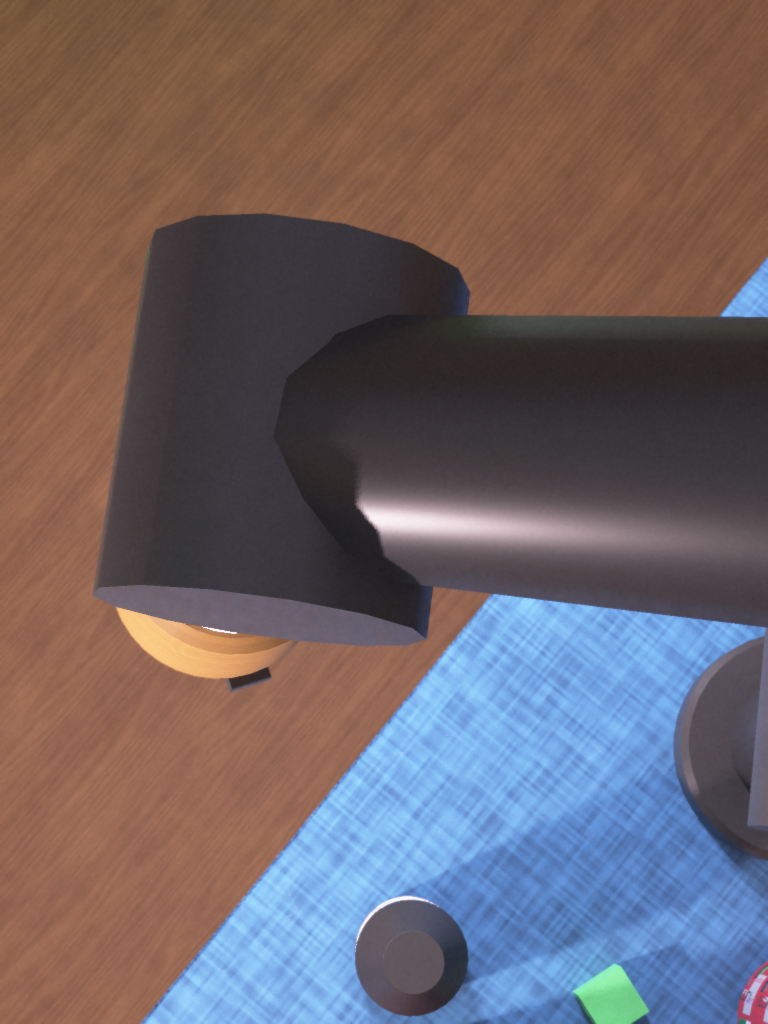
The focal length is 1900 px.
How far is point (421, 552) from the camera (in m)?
0.505
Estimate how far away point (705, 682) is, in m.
1.086
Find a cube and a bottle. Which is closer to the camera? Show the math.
Cube: pixel (611, 998), depth ≈ 105.9 cm
Bottle: pixel (410, 956), depth ≈ 93.2 cm
Depths: 93.2 < 105.9
Closer: bottle
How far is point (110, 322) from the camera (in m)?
2.137
